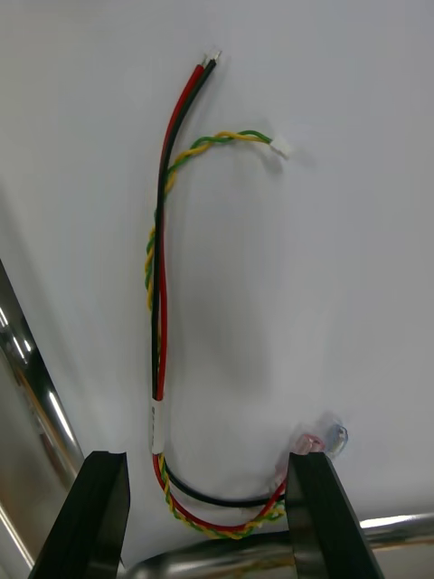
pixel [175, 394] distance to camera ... 12.4 cm
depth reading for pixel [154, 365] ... 11.8 cm
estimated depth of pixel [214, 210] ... 10.3 cm
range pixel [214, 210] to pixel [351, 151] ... 4.1 cm
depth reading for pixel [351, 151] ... 9.7 cm
